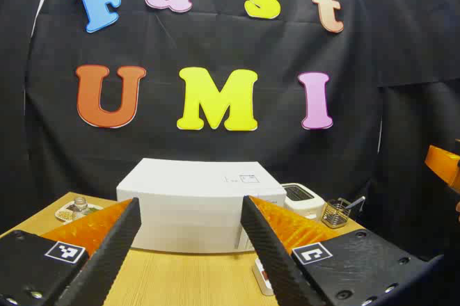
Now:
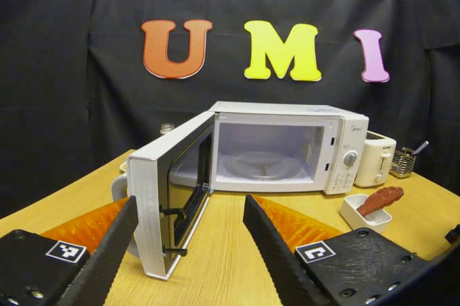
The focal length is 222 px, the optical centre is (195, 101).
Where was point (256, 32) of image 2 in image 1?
[191, 80]
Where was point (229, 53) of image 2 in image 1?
[162, 102]
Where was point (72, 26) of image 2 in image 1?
[9, 70]
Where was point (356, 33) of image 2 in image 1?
[300, 77]
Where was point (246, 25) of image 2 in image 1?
[181, 72]
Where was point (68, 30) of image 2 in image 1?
[6, 74]
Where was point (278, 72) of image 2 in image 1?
[211, 123]
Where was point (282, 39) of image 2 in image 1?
[218, 87]
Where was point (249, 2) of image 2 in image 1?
[187, 45]
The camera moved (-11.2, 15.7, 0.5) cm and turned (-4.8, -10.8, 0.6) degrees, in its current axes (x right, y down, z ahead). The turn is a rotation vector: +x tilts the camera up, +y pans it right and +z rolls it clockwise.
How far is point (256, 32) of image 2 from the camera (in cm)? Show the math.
Match in image 1: (191, 80)
Lens distortion: too large to triangulate
Depth ≈ 89.9 cm
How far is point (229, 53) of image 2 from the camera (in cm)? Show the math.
Match in image 1: (162, 102)
Lens distortion: too large to triangulate
Depth ≈ 91.2 cm
